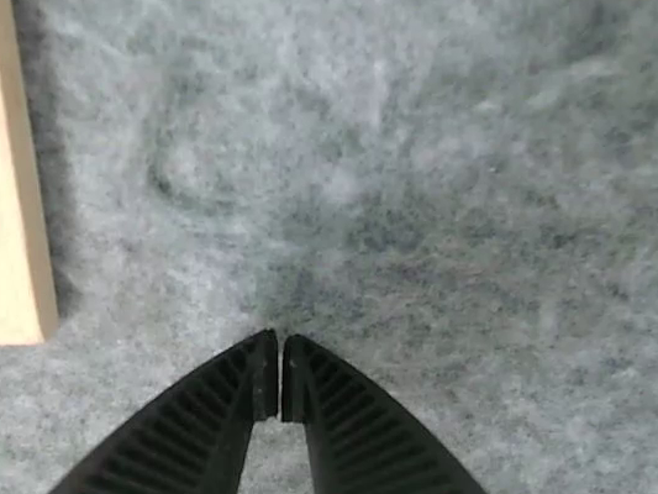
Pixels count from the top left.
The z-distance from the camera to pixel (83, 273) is 12.0 cm.
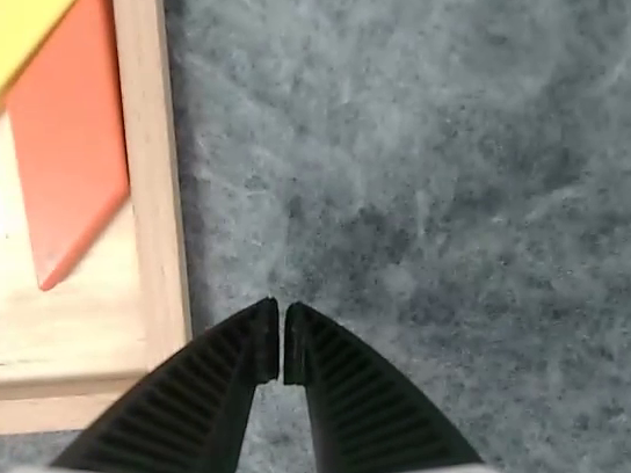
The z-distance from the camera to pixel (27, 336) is 14.4 cm.
